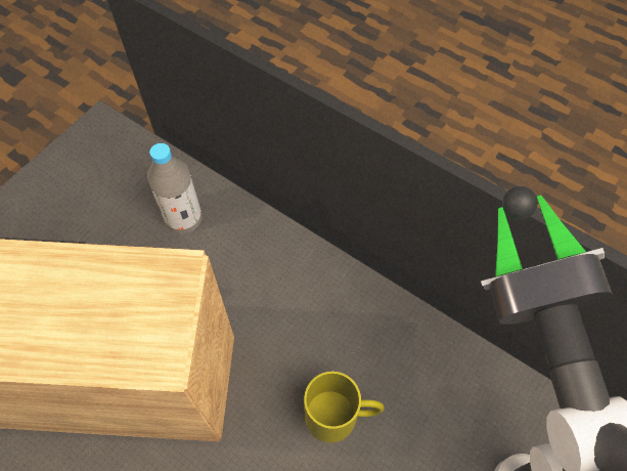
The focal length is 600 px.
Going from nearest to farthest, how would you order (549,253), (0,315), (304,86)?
(0,315)
(549,253)
(304,86)

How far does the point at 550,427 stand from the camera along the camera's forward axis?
24.64 inches

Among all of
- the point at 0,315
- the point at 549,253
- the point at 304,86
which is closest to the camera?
the point at 0,315

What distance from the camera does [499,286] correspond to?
26.35 inches

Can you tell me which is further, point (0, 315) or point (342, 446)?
point (342, 446)

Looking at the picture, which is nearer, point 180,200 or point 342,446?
point 342,446

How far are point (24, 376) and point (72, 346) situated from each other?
0.057 meters

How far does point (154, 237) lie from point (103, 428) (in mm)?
345

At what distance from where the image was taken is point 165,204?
0.993 m

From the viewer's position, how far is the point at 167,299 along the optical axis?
702 mm

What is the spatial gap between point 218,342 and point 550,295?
43.9cm

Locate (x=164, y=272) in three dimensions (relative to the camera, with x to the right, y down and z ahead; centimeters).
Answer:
(-17.8, 4.4, 71.8)

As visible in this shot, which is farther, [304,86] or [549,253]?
[304,86]

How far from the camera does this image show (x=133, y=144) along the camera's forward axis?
1172 mm

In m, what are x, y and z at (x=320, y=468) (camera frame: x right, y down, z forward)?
(0.011, 0.344, 0.889)

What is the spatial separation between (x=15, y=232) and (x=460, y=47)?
1820mm

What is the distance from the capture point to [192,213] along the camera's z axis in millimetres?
1042

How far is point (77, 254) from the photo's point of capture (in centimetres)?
72.9

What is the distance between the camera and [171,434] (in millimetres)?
877

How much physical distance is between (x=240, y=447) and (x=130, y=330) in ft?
1.047

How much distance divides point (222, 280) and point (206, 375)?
0.295 meters

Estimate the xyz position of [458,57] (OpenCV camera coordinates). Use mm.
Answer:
(555, -679, 2308)

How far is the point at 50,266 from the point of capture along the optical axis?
28.39 inches
